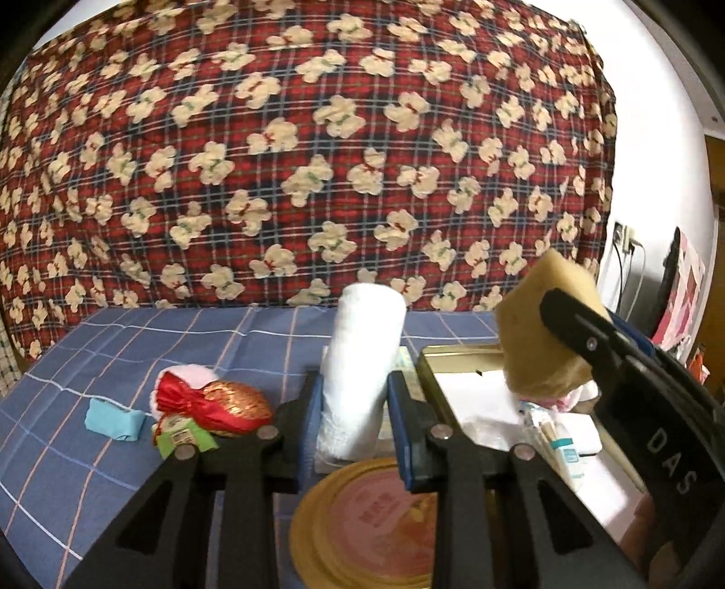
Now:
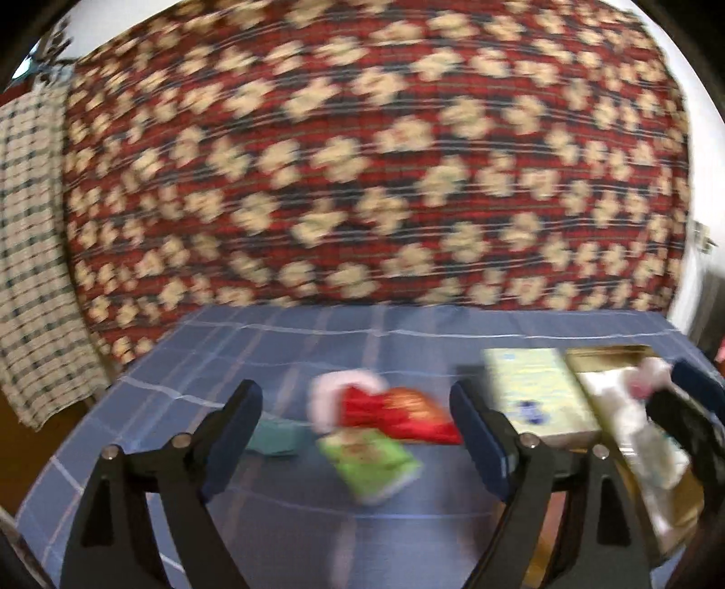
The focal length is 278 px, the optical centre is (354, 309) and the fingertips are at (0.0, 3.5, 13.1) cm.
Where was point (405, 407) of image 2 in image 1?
[222, 400]
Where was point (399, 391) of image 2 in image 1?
[219, 385]
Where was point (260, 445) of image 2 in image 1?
[104, 429]
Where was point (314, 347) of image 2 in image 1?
[177, 345]
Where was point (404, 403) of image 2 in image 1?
[222, 396]
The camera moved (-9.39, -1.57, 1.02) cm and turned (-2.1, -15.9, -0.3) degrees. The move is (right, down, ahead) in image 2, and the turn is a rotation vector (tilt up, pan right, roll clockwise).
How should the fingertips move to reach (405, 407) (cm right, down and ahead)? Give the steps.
Same point in image 1: (222, 400)
Lens distortion: too large to triangulate
Estimated depth ≈ 21.7 cm
Right of the camera ≈ 4.2 cm
Down from the camera ≈ 8.1 cm
Offset = (right, down, depth) - fingertips = (4.2, 8.1, 21.7) - (0.0, 3.5, 13.1) = (4.2, 4.6, 8.6) cm
Between the fingers? no
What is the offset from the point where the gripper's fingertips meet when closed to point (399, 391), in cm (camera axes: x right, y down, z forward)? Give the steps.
Same point in image 1: (219, 385)
Lens distortion: too large to triangulate
Estimated depth ≈ 23.1 cm
Right of the camera ≈ 3.9 cm
Down from the camera ≈ 7.1 cm
Offset = (right, down, depth) - fingertips = (3.9, 7.1, 23.1) - (0.0, 3.5, 13.1) = (3.9, 3.6, 10.0) cm
Between the fingers? no
